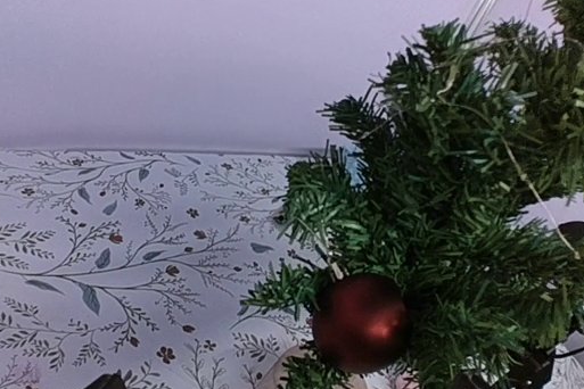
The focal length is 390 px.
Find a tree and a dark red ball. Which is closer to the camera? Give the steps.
Tree: pixel (500, 122), depth: about 13.2 cm
Dark red ball: pixel (361, 321), depth: about 15.7 cm
Compare the depths: 13.2 < 15.7
Closer: tree
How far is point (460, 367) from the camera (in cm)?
12.8
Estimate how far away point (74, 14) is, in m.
0.386
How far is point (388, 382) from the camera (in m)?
0.402
